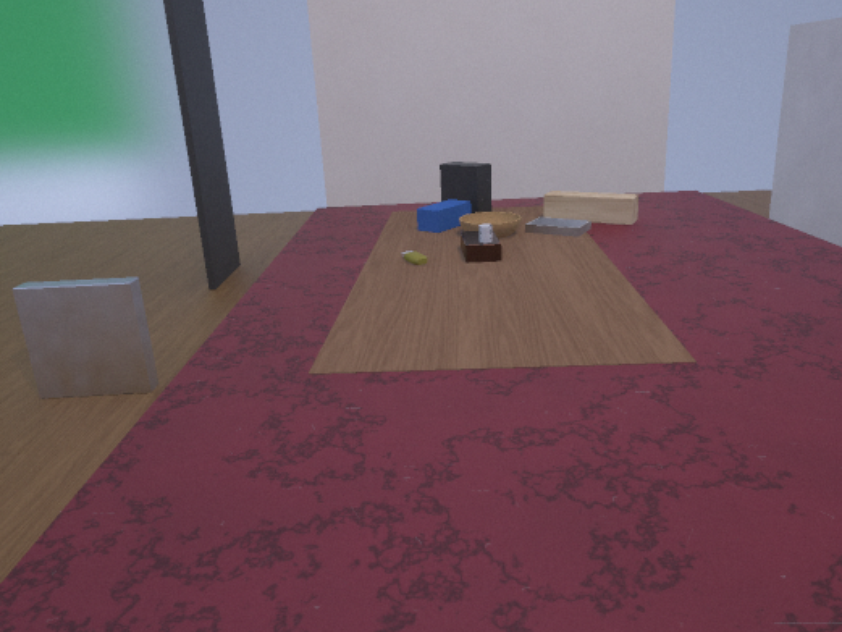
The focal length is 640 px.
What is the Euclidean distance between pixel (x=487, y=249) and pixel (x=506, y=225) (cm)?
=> 10
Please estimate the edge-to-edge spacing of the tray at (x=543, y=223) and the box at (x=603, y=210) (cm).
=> 3
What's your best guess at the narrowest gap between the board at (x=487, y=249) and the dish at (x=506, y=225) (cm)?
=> 2
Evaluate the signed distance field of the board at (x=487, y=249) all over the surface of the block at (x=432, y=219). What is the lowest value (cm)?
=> 8
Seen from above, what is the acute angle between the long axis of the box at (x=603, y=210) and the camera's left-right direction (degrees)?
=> 31
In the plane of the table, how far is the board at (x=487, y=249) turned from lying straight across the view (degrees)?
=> 88
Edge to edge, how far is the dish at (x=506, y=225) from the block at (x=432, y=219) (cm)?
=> 2
